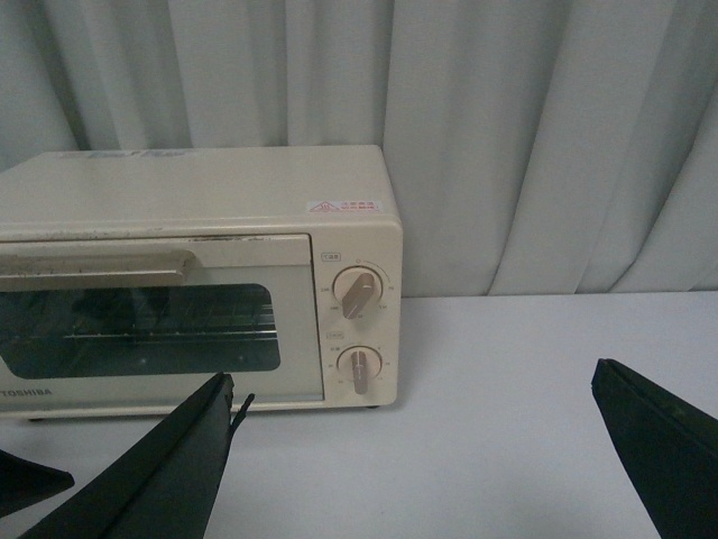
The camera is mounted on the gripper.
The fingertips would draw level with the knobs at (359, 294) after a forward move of 197 mm.
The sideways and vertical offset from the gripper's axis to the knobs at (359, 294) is 9 mm left and 104 mm down.
